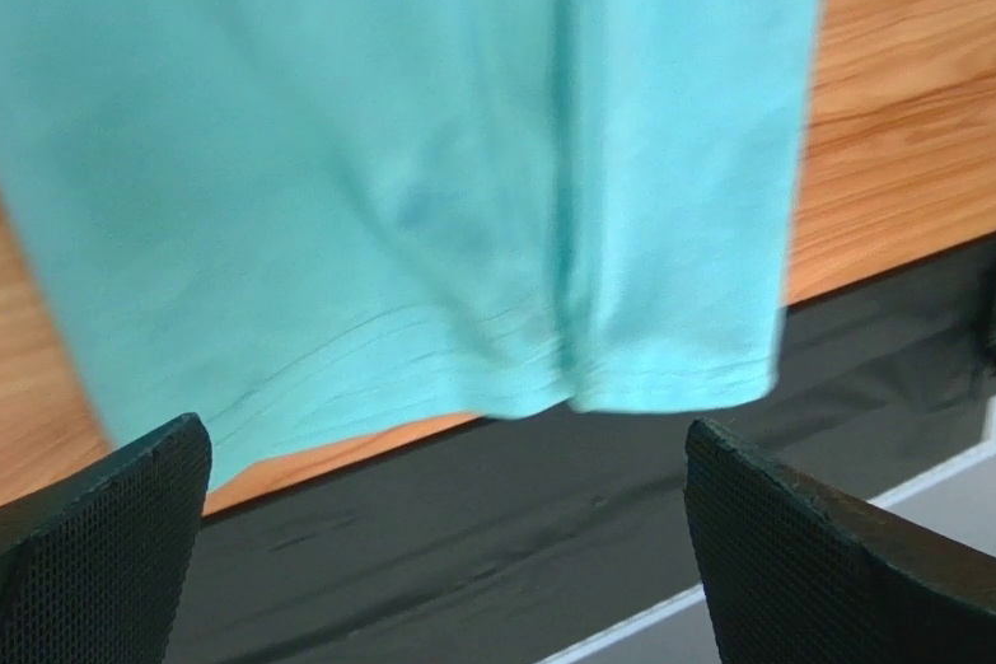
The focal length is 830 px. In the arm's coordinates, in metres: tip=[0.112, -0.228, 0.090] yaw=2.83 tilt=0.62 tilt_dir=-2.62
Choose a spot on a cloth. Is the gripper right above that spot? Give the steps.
Cloth: at (383, 99)
Where the gripper would land: (308, 277)
Offset right in the picture: about 0.021 m
Offset up in the picture: about 0.045 m
Picture right, in the arm's axes = (cos(yaw), sin(yaw)) = (cos(2.83), sin(2.83)) = (-0.952, 0.307)
Picture up, in the arm's axes = (-sin(yaw), cos(yaw)) = (-0.307, -0.952)
Move = offset right * picture right + offset up * picture up = 0.021 * (-0.952, 0.307) + 0.045 * (-0.307, -0.952) = (-0.034, -0.036) m
Target = tip + move = (0.112, -0.228) + (-0.034, -0.036) = (0.078, -0.264) m
Length of the move = sqrt((-0.034)^2 + (-0.036)^2) = 0.050 m
Lined up (within 0.02 m)? 0.050 >= 0.02, so no
